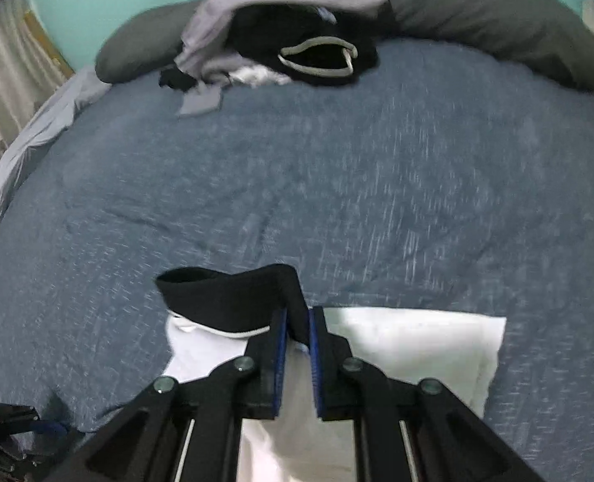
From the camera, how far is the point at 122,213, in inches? 11.0
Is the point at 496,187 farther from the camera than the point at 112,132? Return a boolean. false
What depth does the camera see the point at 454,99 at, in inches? 11.4
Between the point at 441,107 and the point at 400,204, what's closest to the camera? point at 400,204
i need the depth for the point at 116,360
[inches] 7.3
